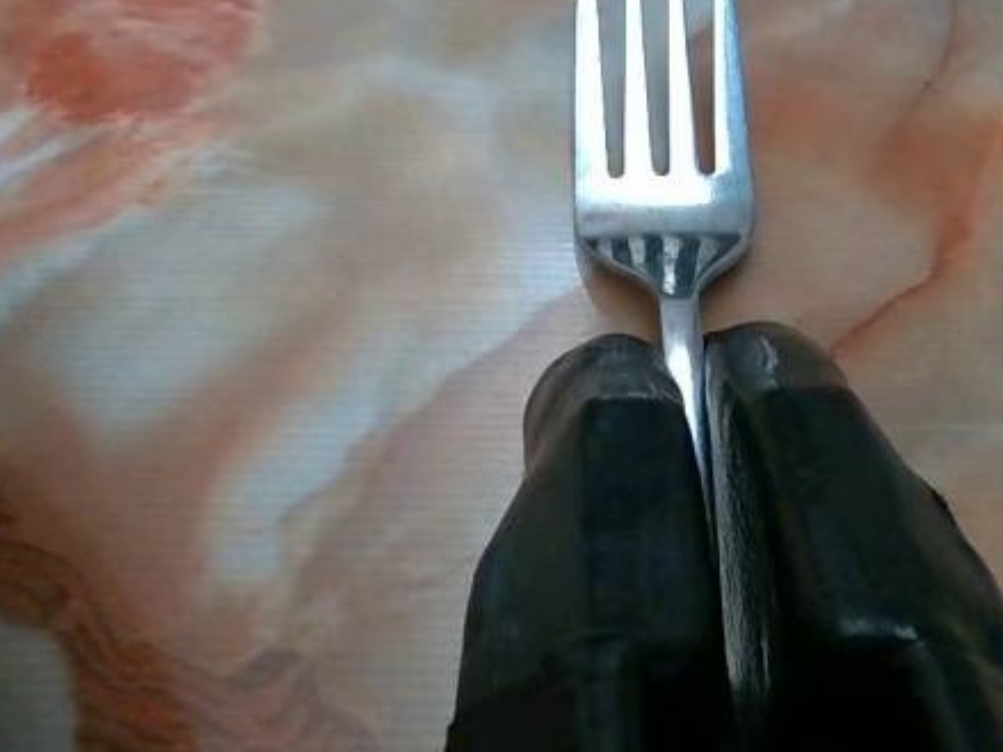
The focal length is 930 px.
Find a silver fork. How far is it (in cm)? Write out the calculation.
Position in the image: (675, 229)
Edge pixels: (576, 203), (752, 203)
Apparent span = 752 − 576 = 176 px
Physical span ≈ 2.4 cm
Distance from the camera = focal length × physical span / apparent span = 930 × 2.4 / 176 = 12.7 cm
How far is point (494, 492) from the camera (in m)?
0.104
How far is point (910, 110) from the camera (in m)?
0.142
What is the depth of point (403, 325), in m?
0.116
